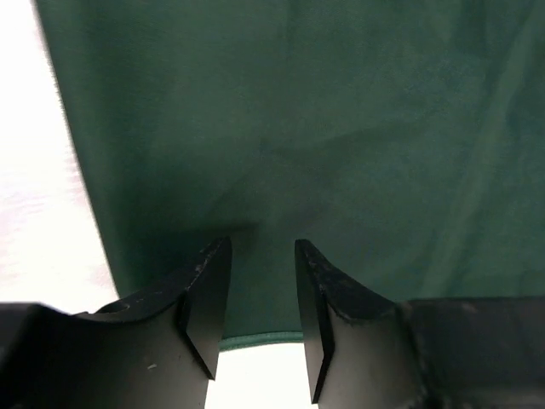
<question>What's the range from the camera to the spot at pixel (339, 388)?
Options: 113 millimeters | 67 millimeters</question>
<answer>67 millimeters</answer>
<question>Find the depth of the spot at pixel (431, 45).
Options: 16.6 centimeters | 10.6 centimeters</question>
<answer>16.6 centimeters</answer>
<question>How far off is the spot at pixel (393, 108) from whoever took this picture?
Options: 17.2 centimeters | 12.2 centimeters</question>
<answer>17.2 centimeters</answer>
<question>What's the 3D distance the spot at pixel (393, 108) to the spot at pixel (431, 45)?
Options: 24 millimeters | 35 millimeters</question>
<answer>35 millimeters</answer>
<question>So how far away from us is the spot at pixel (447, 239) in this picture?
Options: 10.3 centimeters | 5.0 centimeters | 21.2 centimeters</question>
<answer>21.2 centimeters</answer>
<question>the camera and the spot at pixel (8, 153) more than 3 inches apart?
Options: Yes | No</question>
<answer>Yes</answer>
